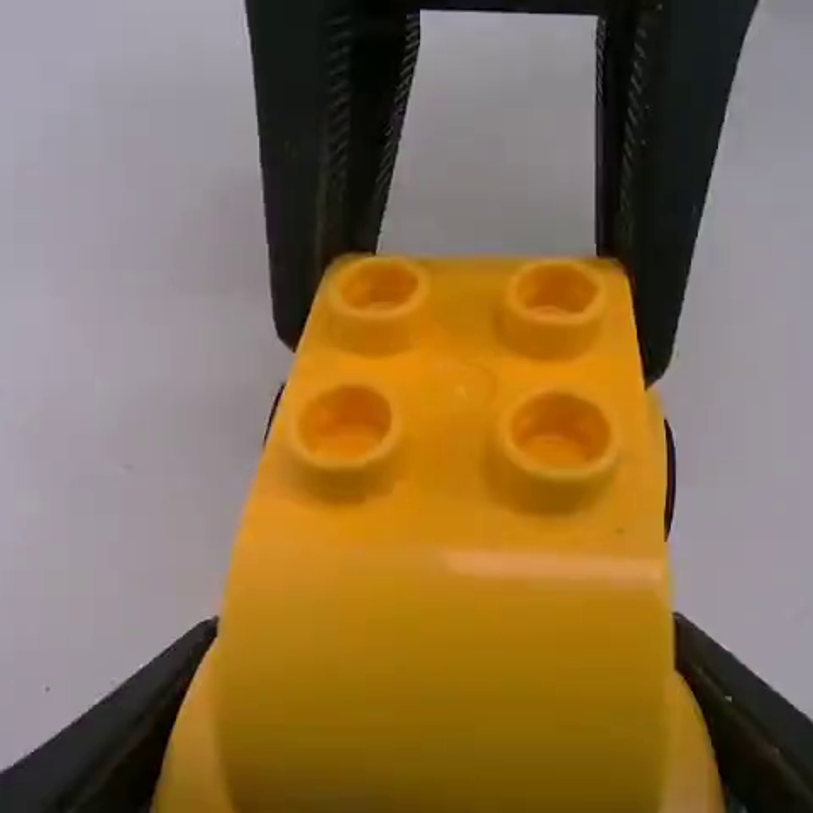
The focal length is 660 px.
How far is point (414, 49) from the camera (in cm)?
11.8
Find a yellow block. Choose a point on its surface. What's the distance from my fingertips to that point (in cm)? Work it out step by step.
Where the fingertips would meet: pixel (437, 653), depth ≈ 9.5 cm
Yellow block: pixel (444, 642), depth ≈ 5.0 cm
Ahead = object depth - fingertip depth = 5.0 - 9.5 = -4.5 cm
Right of the fingertips ≈ 0.0 cm
Down from the fingertips ≈ -1.7 cm
Total distance = √(ahead² + right² + down²) = √((-4.5)² + 0.0² + (-1.7)²) = 4.8 cm
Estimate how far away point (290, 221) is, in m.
0.077
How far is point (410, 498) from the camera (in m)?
0.055
